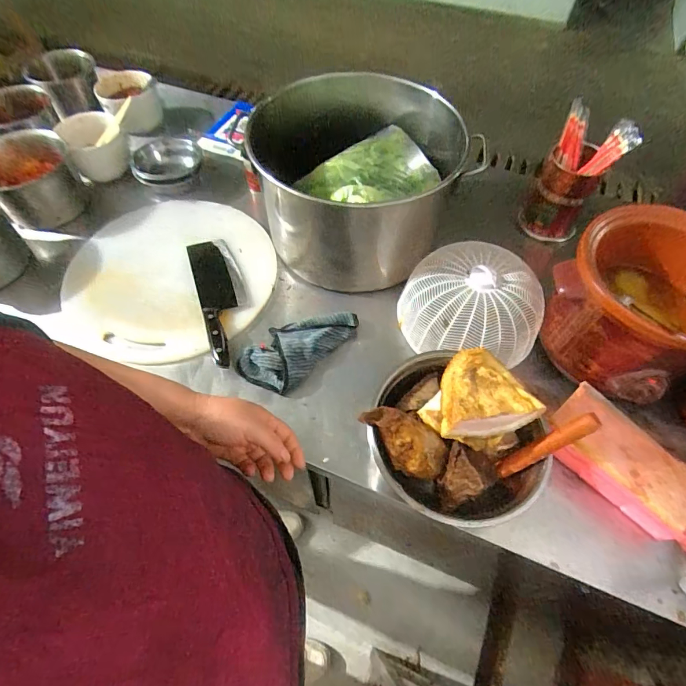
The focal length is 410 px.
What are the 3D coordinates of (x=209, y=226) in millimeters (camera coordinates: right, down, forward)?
(-276, -241, 857)

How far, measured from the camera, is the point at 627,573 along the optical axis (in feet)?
1.809

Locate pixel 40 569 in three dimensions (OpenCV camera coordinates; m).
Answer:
(-0.109, 0.082, 0.149)

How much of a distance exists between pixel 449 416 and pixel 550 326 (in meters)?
0.247

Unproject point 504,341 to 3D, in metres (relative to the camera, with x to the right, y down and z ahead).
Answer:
(0.246, -0.002, 0.632)

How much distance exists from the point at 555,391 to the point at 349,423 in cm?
34.0

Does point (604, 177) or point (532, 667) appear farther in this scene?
point (532, 667)

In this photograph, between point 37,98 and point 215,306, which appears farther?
point 37,98

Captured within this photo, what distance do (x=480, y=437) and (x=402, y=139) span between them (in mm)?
507

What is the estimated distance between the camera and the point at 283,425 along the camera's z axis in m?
0.484

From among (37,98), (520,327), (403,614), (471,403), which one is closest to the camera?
(471,403)

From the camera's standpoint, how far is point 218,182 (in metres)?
0.930

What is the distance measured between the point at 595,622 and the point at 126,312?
1285mm

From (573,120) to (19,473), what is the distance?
910mm

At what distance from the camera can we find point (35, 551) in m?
0.153

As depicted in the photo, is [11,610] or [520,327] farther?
[520,327]

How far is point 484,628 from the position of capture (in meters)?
1.180

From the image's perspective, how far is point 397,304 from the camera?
0.756 metres

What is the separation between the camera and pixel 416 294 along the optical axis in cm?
69.3

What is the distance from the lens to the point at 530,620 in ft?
3.638

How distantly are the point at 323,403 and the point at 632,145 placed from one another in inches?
26.30

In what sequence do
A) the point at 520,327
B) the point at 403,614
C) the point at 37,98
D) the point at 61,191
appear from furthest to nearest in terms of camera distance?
1. the point at 403,614
2. the point at 37,98
3. the point at 61,191
4. the point at 520,327

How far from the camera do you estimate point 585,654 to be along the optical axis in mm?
1008
